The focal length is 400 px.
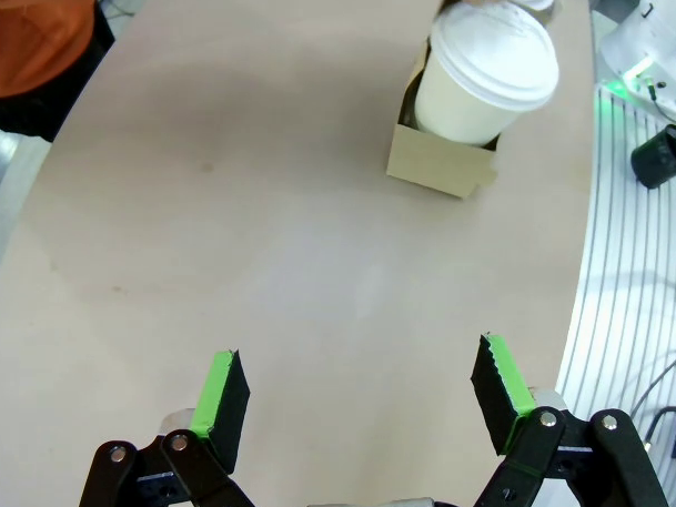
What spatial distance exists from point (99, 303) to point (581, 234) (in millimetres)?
502

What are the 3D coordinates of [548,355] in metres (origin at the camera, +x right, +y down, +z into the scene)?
(0.207, 0.100, 0.351)

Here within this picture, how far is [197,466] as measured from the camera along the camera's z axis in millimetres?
82

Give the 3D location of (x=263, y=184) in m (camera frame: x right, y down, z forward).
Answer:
(-0.071, -0.066, 0.378)

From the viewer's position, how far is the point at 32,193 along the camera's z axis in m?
0.368

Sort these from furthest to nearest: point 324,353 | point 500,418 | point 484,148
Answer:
point 324,353, point 484,148, point 500,418

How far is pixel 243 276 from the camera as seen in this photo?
35.8 centimetres

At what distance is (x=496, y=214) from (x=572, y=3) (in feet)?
1.362

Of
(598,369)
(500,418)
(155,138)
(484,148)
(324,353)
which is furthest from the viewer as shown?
(598,369)

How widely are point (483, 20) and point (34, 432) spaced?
545 mm

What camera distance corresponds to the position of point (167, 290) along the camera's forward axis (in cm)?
35.3

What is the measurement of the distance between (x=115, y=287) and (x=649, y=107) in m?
0.971

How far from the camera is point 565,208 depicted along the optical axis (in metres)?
0.385

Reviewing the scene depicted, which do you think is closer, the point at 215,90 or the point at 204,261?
the point at 204,261

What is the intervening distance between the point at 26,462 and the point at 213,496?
430 mm

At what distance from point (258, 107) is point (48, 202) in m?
0.260

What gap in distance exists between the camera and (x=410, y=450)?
328 mm

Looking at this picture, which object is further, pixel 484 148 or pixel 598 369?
pixel 598 369

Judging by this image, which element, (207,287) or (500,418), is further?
(207,287)

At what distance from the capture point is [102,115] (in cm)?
39.1

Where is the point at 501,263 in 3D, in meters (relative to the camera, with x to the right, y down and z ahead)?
(0.158, 0.010, 0.369)

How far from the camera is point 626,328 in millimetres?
509

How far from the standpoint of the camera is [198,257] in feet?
1.182
